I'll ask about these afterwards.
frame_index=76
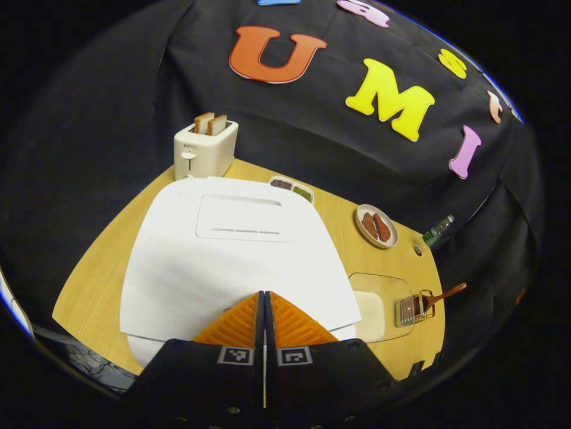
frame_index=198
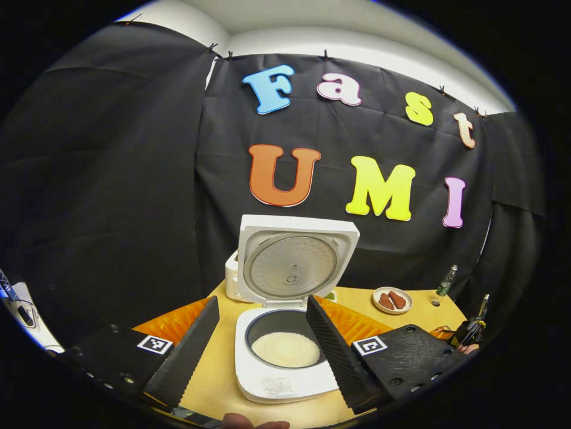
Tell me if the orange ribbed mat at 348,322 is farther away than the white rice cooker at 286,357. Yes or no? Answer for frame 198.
No.

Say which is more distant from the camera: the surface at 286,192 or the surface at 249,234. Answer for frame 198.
The surface at 286,192.

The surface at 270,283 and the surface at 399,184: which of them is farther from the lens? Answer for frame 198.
The surface at 399,184.

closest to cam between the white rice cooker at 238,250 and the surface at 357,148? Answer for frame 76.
The white rice cooker at 238,250.

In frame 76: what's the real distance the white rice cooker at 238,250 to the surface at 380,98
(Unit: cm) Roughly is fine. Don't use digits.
Seventy-one centimetres.

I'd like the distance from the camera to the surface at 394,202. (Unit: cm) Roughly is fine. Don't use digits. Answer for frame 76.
Seventy-eight centimetres.

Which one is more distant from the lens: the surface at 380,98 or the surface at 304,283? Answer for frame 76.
The surface at 380,98.

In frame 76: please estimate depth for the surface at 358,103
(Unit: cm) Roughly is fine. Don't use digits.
Fifty-two centimetres.

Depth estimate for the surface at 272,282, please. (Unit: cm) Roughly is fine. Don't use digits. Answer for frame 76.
Seventeen centimetres.

